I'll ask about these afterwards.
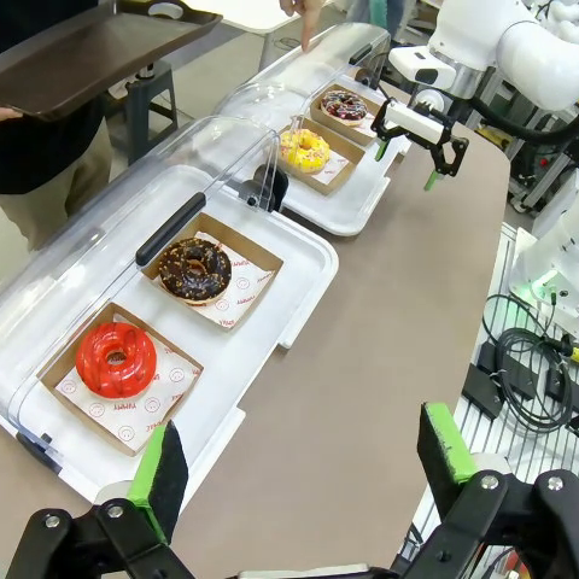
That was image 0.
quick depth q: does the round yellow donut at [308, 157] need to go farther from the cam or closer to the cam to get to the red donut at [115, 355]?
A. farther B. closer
B. closer
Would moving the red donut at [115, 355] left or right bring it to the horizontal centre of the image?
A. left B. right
B. right
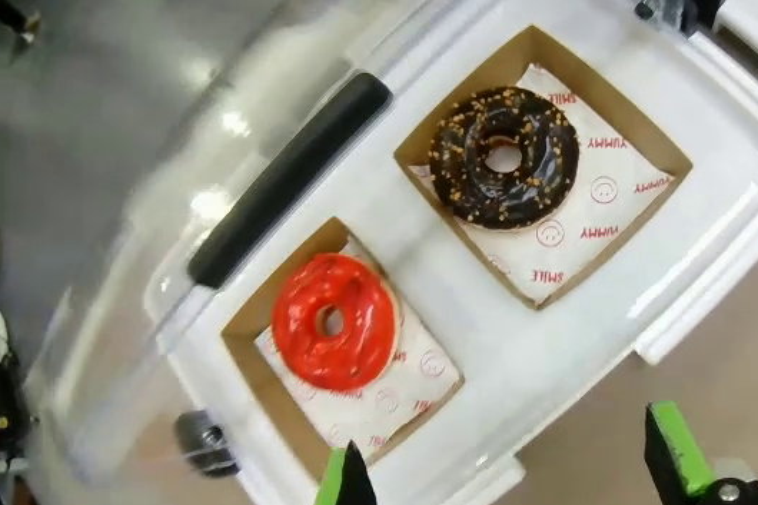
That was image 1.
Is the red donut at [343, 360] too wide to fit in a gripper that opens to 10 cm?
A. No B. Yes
A. No
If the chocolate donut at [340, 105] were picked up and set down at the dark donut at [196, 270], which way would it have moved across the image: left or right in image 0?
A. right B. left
B. left
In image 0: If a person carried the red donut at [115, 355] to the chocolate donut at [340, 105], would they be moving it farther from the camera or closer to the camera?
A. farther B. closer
A. farther
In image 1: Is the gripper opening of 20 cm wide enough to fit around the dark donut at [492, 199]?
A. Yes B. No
A. Yes
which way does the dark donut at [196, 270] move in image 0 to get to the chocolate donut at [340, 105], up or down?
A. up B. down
A. up
